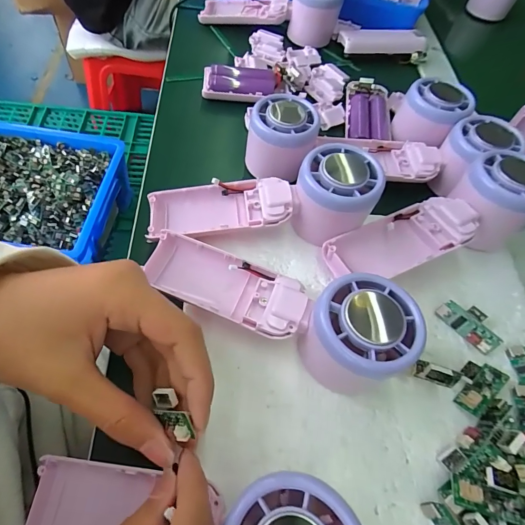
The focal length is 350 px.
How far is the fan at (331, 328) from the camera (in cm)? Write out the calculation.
Edges: (163, 232), (403, 372)
True size ≈ 17.7 cm
Size in the image = √((403 - 163)² + (372 - 232)²) = 278 px
Depth = focal length × true size / size in the image = 350 × 17.7 / 278 = 22.3 cm
